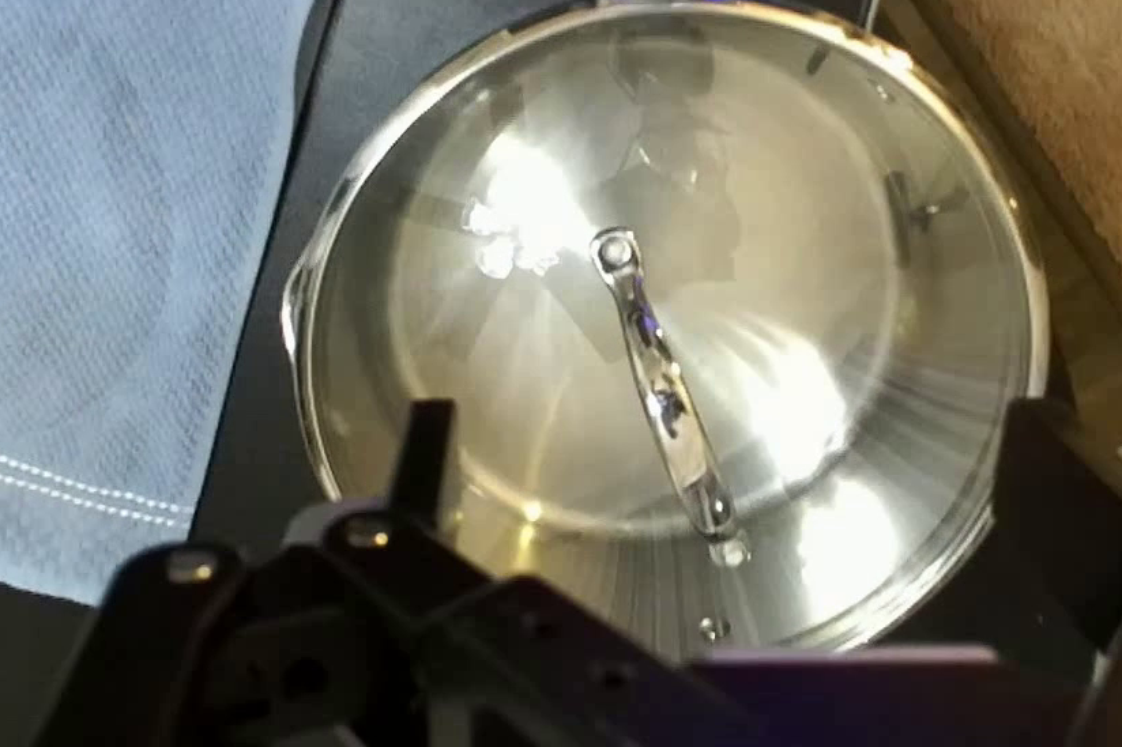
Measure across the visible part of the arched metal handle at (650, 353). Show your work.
Real size ≈ 9.8 cm
Edges: (605, 230), (718, 539)
Apparent size = √((718 − 605)² + (539 − 230)²) = 329 px
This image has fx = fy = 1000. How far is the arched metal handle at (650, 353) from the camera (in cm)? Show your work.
Distance = focal length × real size ÷ apparent size = 1000 × 9.8 ÷ 329 = 29.8 cm
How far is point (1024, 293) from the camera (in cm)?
31.5
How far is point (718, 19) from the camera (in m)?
0.30
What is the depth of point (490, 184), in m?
0.43
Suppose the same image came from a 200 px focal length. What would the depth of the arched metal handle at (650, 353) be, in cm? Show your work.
Distance = focal length × real size ÷ apparent size = 200 × 9.8 ÷ 329 = 6.0 cm
